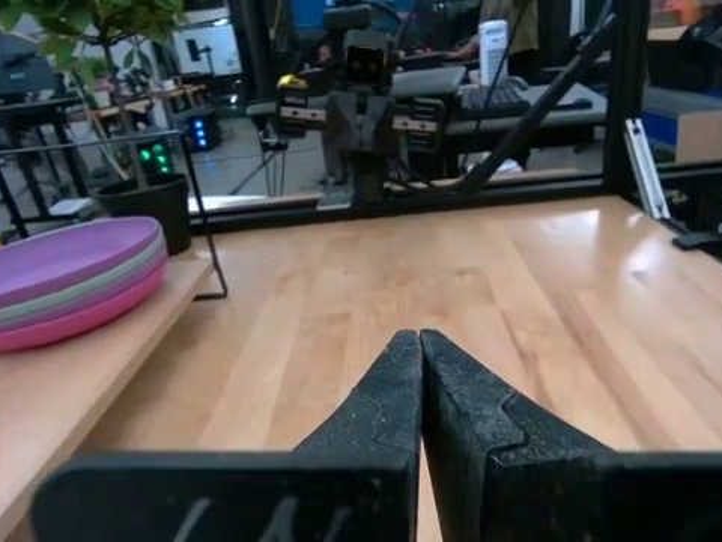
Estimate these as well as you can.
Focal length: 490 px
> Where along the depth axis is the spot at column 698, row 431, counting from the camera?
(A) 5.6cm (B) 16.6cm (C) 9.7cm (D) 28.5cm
D
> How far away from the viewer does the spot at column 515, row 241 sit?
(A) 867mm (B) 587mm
B
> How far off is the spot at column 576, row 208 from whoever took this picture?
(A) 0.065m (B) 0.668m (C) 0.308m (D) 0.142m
B
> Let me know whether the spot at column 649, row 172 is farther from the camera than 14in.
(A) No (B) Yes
B
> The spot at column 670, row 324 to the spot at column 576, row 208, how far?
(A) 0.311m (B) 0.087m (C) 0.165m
A
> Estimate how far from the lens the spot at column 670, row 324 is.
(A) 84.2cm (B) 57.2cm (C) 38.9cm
C
